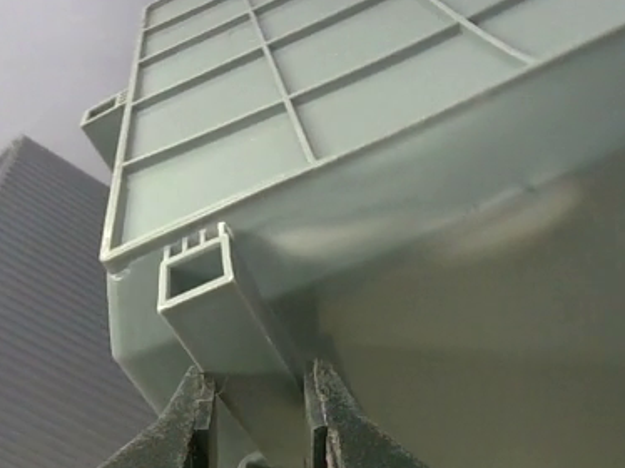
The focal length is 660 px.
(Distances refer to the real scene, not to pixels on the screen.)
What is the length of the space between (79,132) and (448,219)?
0.477 meters

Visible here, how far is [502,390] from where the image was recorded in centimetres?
16.6

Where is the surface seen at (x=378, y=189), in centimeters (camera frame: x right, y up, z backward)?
(1.4, 0.9, -14.3)

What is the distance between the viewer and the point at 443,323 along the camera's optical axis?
0.501ft

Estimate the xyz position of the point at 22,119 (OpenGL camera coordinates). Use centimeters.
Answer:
(-24.0, 9.5, -53.9)

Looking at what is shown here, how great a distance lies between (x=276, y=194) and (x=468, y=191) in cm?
4.1

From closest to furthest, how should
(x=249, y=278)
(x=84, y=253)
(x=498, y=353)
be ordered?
1. (x=249, y=278)
2. (x=498, y=353)
3. (x=84, y=253)

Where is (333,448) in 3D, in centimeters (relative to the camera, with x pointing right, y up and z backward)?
(0.3, -3.1, -9.4)

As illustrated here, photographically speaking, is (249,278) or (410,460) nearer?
(410,460)

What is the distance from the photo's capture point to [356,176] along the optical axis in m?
0.143

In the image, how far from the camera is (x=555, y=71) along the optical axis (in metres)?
0.140

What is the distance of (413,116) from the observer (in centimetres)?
15.6

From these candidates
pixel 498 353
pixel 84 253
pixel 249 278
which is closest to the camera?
pixel 249 278

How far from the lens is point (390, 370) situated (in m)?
0.156

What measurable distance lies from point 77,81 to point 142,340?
0.451 meters

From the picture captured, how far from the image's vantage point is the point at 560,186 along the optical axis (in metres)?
0.143

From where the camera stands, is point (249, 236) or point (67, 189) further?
point (67, 189)

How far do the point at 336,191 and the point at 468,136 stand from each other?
0.097 ft

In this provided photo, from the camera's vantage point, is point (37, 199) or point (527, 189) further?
point (37, 199)

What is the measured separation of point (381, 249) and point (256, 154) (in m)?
0.044

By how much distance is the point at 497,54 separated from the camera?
6.38 inches

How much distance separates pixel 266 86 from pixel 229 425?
0.100m

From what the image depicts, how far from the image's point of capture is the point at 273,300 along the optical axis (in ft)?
0.468
